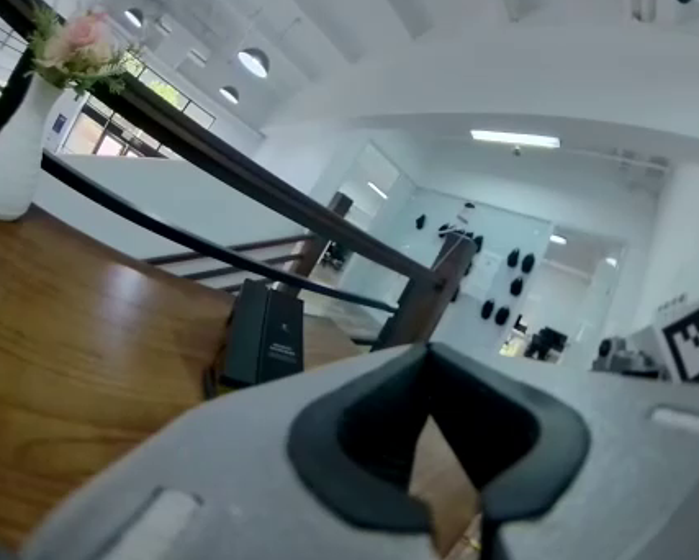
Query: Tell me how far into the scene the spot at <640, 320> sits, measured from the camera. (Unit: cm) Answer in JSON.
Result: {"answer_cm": 141.4}
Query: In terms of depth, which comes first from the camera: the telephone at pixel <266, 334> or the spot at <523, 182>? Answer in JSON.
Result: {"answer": "telephone at pixel <266, 334>"}
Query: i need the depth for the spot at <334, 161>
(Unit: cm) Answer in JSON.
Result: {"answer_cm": 359.0}
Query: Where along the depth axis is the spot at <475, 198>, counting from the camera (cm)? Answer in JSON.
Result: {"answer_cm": 347.1}
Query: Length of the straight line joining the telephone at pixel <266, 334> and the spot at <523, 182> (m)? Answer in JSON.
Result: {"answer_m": 3.940}
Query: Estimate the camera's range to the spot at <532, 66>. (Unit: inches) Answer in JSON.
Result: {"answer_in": 45.5}
